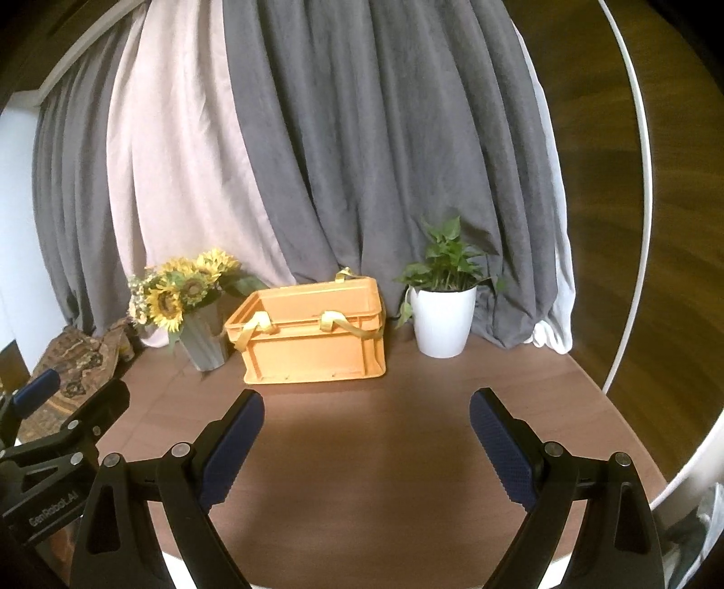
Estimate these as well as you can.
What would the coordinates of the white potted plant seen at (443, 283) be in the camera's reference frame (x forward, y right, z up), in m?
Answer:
(0.519, 0.148, 0.055)
